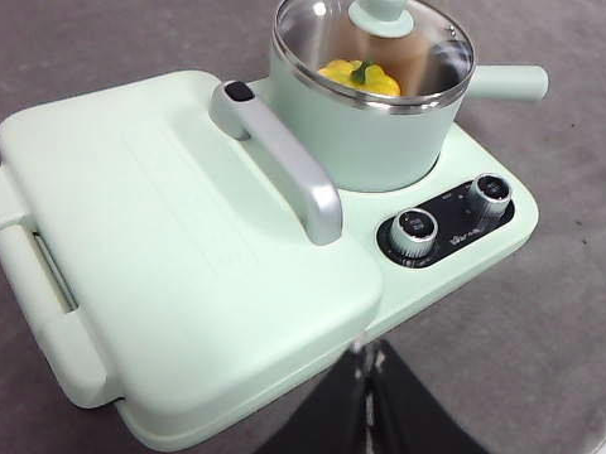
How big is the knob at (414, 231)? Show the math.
Actual span ≈ 3.6 cm
Edges: (414, 208), (414, 257)
Span in pixels = 257 − 208 = 49 px
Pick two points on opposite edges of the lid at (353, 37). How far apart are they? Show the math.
Actual span ≈ 15.2 cm
Edges: (274, 28), (472, 51)
Span in pixels = √((472 − 274)² + (51 − 28)²) = 199 px
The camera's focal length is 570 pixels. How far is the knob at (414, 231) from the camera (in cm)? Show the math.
Distance = focal length × actual span ÷ span in pixels = 570 × 3.6 ÷ 49 = 41.9 cm
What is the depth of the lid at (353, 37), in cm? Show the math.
Distance = focal length × actual span ÷ span in pixels = 570 × 15.2 ÷ 199 = 43.5 cm
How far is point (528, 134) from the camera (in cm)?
64.2
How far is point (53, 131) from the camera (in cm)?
39.1
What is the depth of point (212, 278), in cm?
34.1
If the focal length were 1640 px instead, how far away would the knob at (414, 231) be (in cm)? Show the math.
Distance = focal length × actual span ÷ span in pixels = 1640 × 3.6 ÷ 49 = 120.5 cm
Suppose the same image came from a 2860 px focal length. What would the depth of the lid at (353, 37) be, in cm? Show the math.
Distance = focal length × actual span ÷ span in pixels = 2860 × 15.2 ÷ 199 = 218.5 cm
